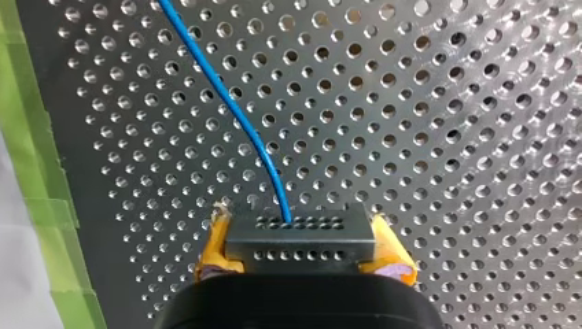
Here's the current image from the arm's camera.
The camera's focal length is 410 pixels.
How far would I have to move to get from the table located at (445,103) to the point at (514,263) in a straight line, in centimetres? Digits only. -> 13.2
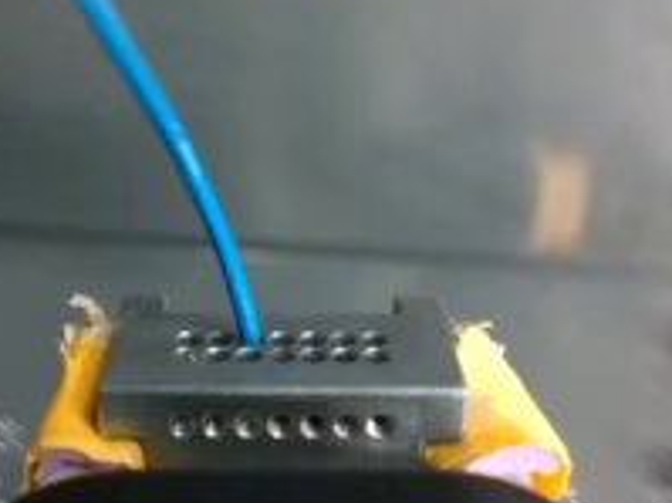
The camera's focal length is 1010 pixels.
How far would I have to move to get from the point at (609,440) to the grey connector located at (271,369) in a straight line, in centimetres? Digits only. -> 12.6
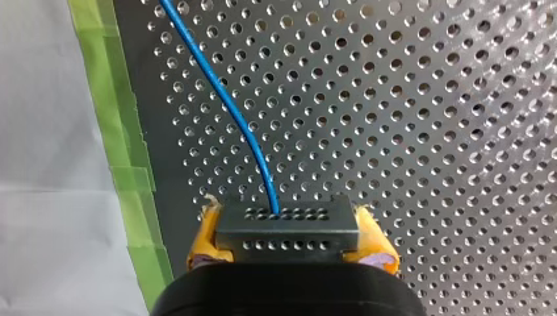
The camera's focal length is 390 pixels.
How far would I have to move to get from the point at (359,33) to the grey connector block located at (287,231) in a straight line, in centimetres? Digits only. -> 22.7
